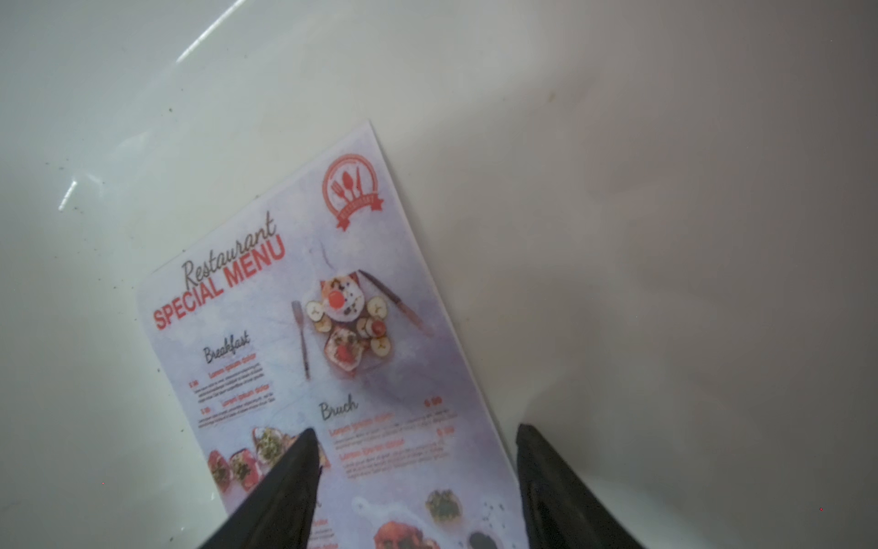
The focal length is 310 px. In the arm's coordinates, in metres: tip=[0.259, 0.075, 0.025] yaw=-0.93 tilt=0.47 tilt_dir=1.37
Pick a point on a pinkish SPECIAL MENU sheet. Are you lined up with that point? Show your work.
Pinkish SPECIAL MENU sheet: at (297, 325)
Spot straight below the gripper: (432, 426)
Error right in the image ≈ -0.052 m
Error up in the image ≈ 0.029 m
Image right, in the arm's axes = (cos(yaw), sin(yaw)) = (cos(-0.93), sin(-0.93)) = (0.598, -0.802)
Image up, in the arm's axes = (-sin(yaw), cos(yaw)) = (0.802, 0.598)
Move = error right * image right + error up * image up = -0.052 * (0.598, -0.802) + 0.029 * (0.802, 0.598) = (-0.008, 0.059) m
Target = tip + move = (0.259, 0.075) + (-0.008, 0.059) = (0.251, 0.134) m
Length of the move = sqrt((-0.008)^2 + 0.059^2) = 0.060 m
Lined up (within 0.02 m)? 0.060 >= 0.02, so no
